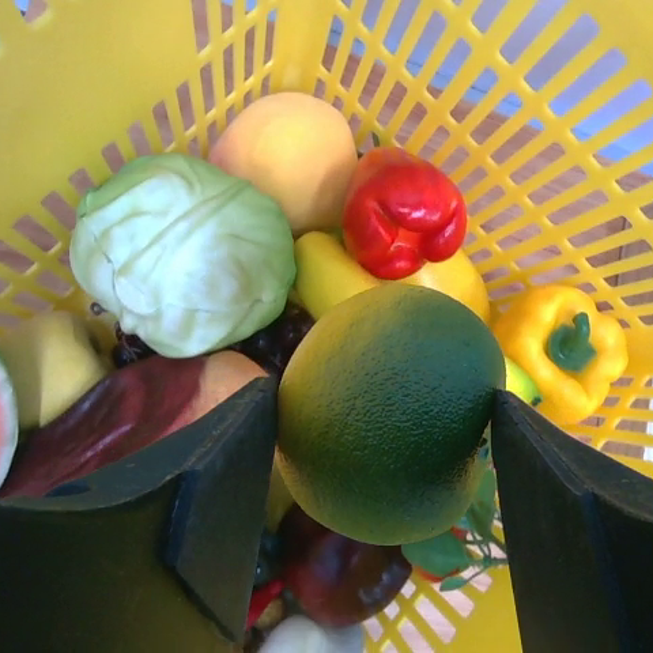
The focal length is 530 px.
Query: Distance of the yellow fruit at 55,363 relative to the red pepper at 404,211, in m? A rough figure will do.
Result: about 0.19m
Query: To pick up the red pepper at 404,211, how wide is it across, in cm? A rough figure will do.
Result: about 6cm
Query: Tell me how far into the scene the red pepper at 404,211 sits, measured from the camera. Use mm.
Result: about 252mm
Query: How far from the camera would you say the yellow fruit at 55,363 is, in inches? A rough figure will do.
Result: about 10in
